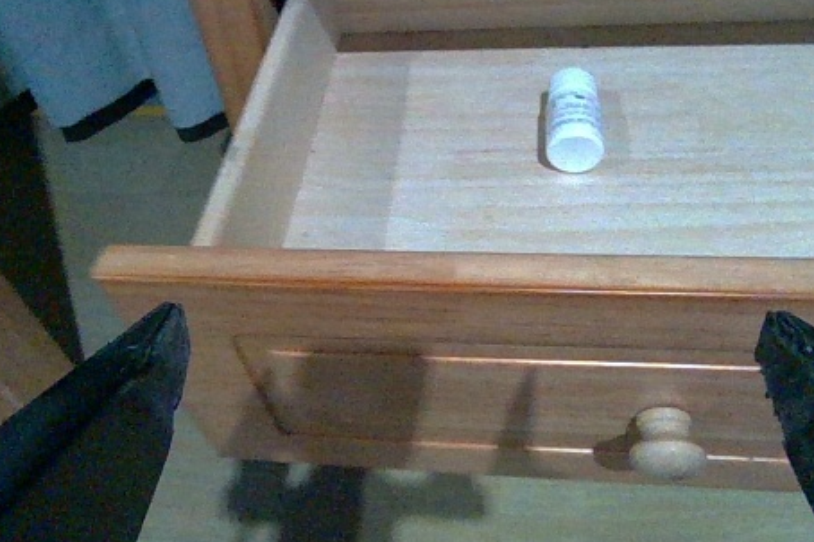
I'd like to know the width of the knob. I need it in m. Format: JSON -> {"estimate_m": 0.020}
